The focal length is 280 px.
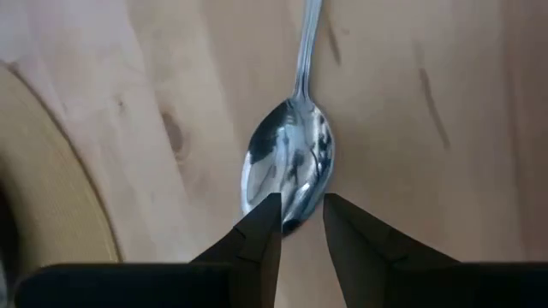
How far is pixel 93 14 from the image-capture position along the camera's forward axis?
0.521 ft

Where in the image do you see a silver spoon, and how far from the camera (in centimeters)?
(291, 172), 11.8 centimeters

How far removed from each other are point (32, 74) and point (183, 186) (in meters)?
0.14

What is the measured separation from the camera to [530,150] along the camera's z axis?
9.2cm

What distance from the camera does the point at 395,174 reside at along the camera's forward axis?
11.1cm

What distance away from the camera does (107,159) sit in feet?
0.59

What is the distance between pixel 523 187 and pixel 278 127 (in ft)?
0.30

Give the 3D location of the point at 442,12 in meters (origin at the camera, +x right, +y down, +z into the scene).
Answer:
(0.057, -0.049, 0.093)

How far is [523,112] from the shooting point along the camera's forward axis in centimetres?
9.0

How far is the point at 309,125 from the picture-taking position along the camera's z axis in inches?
4.46

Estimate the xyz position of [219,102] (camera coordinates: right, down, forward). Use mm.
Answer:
(-28, -27, 137)

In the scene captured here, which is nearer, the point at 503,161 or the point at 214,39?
the point at 503,161

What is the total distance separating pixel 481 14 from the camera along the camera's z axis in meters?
0.09

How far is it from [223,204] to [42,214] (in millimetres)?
184

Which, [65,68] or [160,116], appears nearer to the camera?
[160,116]

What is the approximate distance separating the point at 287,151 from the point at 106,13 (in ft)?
0.44

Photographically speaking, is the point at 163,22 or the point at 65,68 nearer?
the point at 163,22

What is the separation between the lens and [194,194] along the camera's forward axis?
0.16m
